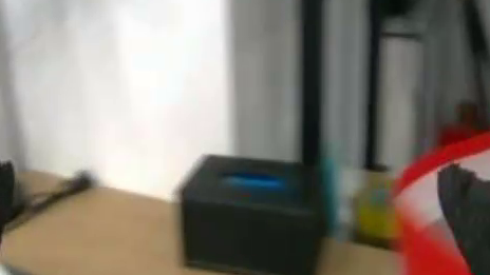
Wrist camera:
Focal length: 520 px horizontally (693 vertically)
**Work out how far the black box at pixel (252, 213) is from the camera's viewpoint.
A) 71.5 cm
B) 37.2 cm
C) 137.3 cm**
A) 71.5 cm

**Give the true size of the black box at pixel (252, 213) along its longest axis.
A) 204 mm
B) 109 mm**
A) 204 mm

